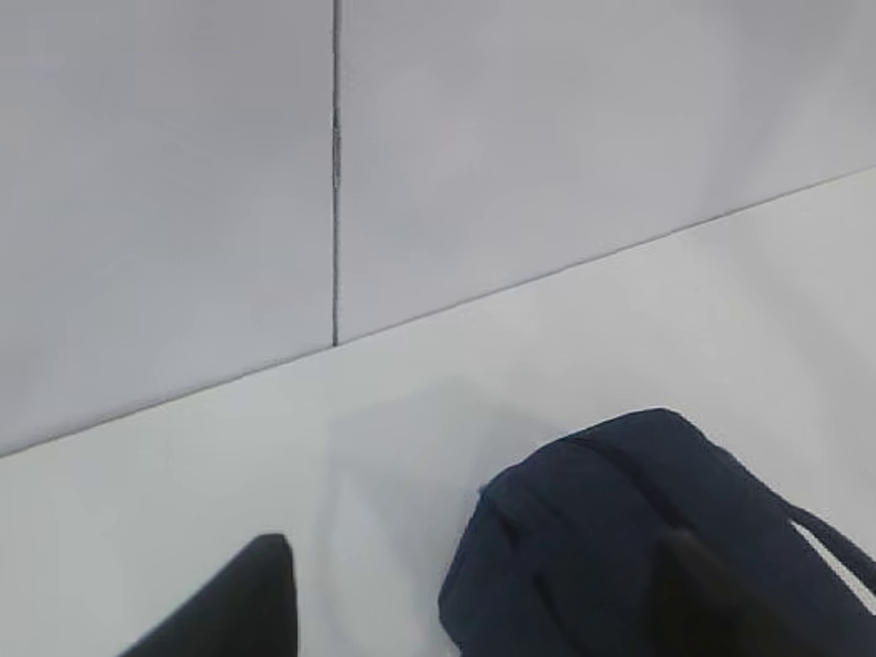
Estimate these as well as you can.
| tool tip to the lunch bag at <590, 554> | 287 mm |
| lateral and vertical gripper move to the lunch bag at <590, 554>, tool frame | 60 mm right; 146 mm down |
